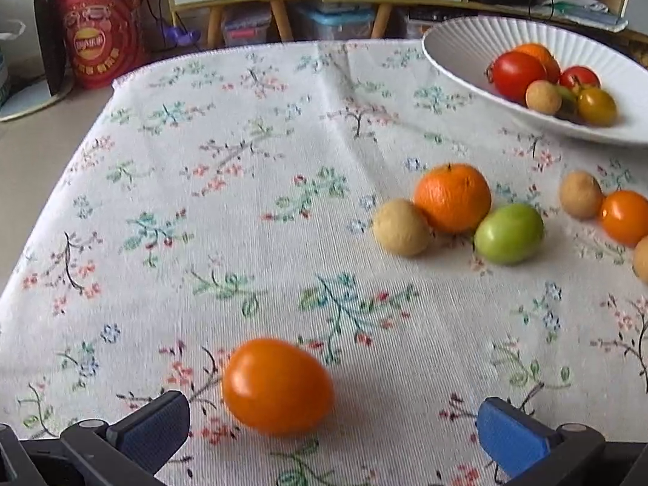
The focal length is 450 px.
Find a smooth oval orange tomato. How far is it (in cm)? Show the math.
Location: (278, 387)
Edges: (224, 365), (331, 413)
Size in pixels = √((331 − 224)² + (413 − 365)²) = 117 px
Physical size ≈ 3.9 cm
Distance = focal length × physical size ÷ size in pixels = 450 × 3.9 ÷ 117 = 15.0 cm
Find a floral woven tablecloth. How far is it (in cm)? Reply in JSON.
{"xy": [239, 171], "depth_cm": 25.1}
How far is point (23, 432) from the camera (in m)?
0.147
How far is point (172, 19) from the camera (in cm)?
99.7
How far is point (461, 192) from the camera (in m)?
0.196
